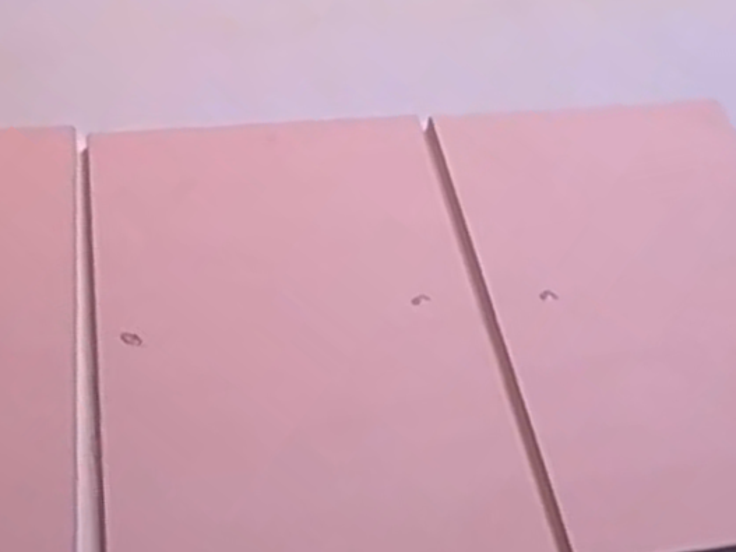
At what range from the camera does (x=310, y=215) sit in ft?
3.306

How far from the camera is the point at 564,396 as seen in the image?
923 millimetres

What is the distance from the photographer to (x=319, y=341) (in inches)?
36.59

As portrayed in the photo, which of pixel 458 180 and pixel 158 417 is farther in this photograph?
pixel 458 180

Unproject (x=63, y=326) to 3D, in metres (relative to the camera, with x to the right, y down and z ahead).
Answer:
(-0.260, 0.042, 0.926)

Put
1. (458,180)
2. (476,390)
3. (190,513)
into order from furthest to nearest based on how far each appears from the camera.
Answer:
(458,180), (476,390), (190,513)

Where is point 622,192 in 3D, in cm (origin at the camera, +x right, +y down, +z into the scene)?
(25.5, -8.4, 106.7)

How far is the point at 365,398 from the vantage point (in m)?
0.913

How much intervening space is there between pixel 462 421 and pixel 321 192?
0.866ft

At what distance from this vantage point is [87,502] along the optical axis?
817 millimetres

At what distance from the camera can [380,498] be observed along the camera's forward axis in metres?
0.863

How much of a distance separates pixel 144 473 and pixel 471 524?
0.841ft

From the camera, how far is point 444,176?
104.2 centimetres

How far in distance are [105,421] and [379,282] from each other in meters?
0.266

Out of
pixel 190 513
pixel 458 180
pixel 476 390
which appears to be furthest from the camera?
pixel 458 180

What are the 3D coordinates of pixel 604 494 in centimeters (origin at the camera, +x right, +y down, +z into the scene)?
(18.9, 17.4, 86.7)

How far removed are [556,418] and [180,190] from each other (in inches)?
15.77

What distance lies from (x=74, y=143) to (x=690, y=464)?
2.045 feet

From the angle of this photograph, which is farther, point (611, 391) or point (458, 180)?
point (458, 180)

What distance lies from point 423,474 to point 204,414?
18.4cm

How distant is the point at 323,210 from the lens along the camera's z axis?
101.2cm

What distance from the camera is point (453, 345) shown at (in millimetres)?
941
